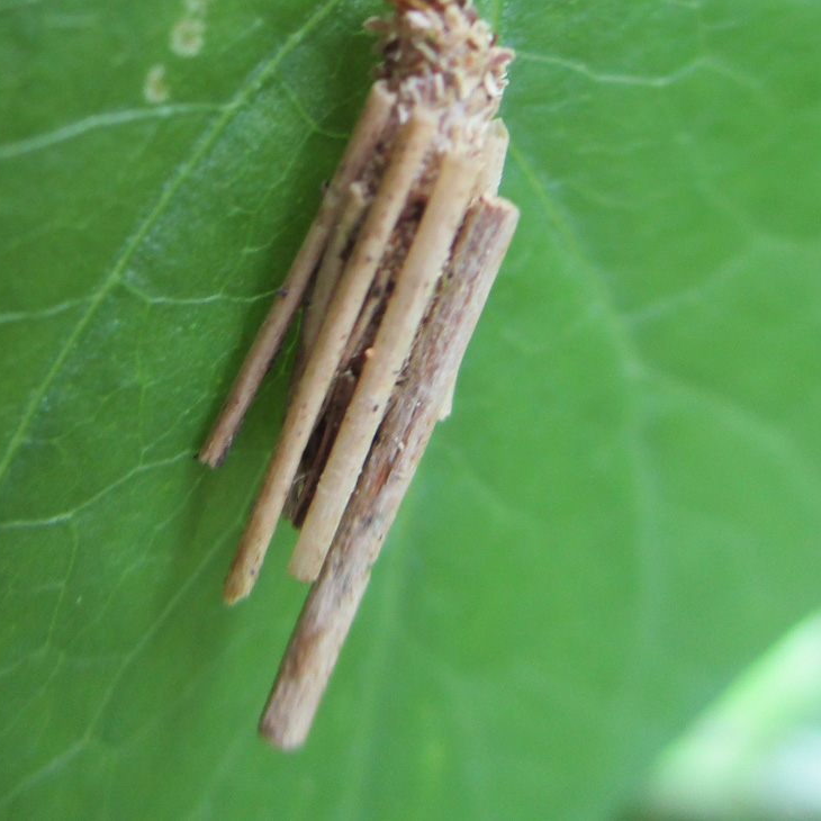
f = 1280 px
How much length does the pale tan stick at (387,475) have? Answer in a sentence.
At its longest, the pale tan stick at (387,475) measures roughly 0.023 m.
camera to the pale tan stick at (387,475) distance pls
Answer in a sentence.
From the viewpoint of this photo, the pale tan stick at (387,475) is 0.049 m away.
